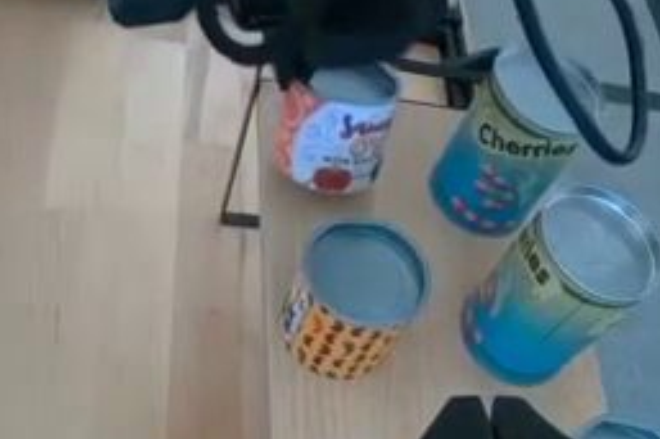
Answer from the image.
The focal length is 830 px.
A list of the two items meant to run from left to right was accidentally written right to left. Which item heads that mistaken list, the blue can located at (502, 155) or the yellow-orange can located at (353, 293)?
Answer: the blue can
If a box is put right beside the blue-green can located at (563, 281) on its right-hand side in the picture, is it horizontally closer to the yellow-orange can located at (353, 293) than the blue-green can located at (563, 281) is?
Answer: no
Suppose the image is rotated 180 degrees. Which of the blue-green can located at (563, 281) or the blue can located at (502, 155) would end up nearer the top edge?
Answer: the blue-green can
